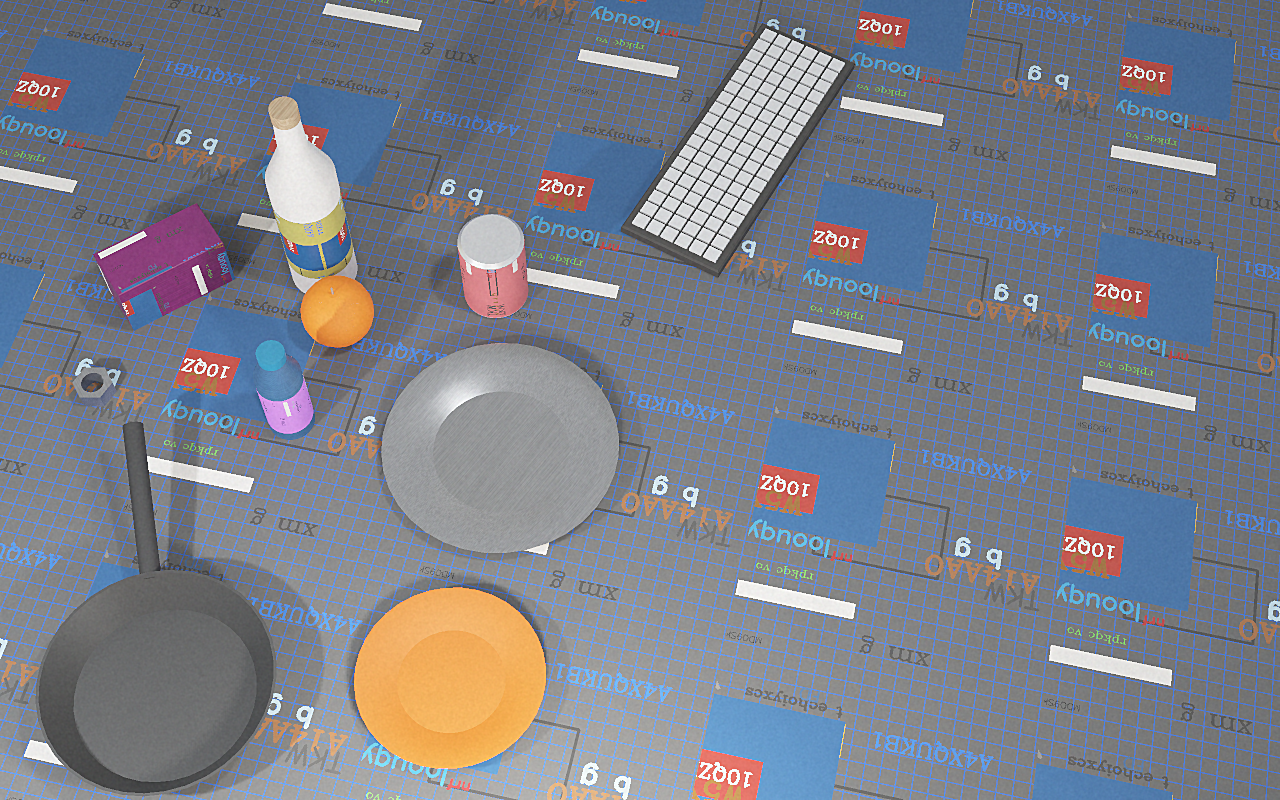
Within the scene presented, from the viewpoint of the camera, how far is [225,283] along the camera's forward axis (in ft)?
6.969

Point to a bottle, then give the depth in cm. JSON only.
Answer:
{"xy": [282, 392], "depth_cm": 193.8}

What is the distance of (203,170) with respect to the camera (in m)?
2.205

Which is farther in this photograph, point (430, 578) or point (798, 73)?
point (798, 73)

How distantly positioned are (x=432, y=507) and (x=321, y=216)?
1.107ft

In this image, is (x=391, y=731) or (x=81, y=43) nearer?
(x=391, y=731)

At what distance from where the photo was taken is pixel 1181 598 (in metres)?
1.944

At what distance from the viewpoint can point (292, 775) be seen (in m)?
1.842

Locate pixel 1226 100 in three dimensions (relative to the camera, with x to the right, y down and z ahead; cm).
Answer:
(72.6, -37.1, 227.0)

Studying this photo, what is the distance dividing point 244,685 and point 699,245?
2.354ft

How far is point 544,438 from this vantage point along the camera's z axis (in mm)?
2026

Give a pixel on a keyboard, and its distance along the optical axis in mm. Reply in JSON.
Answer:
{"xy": [738, 150], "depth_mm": 2205}

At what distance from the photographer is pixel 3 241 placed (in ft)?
7.063

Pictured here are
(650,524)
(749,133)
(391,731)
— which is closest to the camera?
(391,731)

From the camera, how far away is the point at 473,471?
6.581 feet

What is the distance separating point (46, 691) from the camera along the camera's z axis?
184.4 cm

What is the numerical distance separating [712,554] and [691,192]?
1.517 ft

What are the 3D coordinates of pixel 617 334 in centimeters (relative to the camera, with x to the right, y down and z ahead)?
(-2.6, -7.5, 209.8)

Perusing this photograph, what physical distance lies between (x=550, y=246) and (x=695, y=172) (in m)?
0.197
